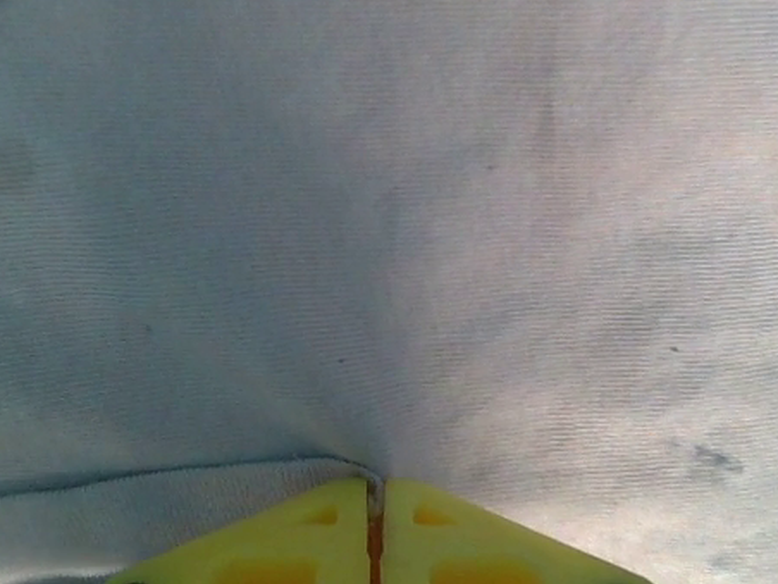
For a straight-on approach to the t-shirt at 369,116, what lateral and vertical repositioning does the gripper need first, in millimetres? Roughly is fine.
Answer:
Left: 1 mm / up: 49 mm
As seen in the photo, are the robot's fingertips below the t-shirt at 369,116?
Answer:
Yes
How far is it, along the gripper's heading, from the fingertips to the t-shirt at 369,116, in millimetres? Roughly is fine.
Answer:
26 mm
